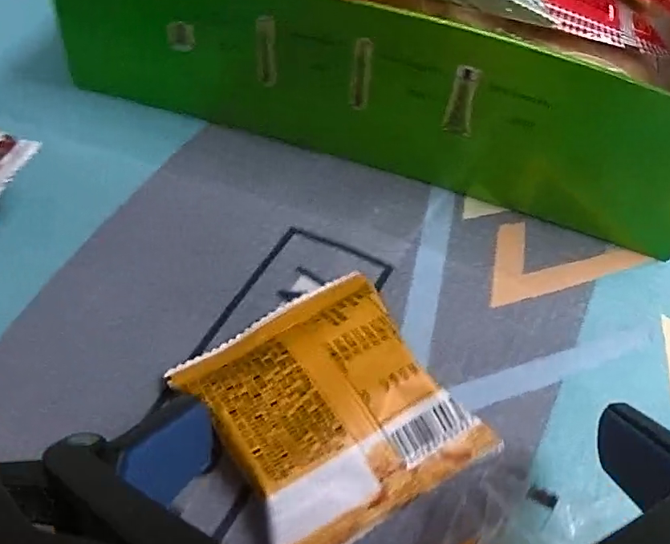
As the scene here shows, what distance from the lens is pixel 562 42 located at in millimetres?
230

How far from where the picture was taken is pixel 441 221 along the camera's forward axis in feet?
0.702

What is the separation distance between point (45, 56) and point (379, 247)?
0.214 meters

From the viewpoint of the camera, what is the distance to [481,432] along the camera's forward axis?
15.8cm

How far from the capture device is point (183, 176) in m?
0.224

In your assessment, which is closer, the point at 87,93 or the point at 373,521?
the point at 373,521

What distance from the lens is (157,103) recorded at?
246 millimetres

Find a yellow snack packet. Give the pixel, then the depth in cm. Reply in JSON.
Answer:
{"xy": [331, 412], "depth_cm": 15.4}

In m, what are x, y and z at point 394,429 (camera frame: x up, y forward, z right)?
(-0.042, 0.154, 0.015)

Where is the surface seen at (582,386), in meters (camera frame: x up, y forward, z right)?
(-0.037, 0.174, 0.077)

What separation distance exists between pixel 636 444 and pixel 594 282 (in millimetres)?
107

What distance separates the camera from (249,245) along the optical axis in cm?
20.5

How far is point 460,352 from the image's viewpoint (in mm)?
182

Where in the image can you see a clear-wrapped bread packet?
[480,517]

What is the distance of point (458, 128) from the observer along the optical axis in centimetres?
19.8

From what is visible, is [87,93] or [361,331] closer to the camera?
[361,331]

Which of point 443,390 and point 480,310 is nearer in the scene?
point 443,390

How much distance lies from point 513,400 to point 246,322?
8.6 cm

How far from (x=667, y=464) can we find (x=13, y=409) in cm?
17.7
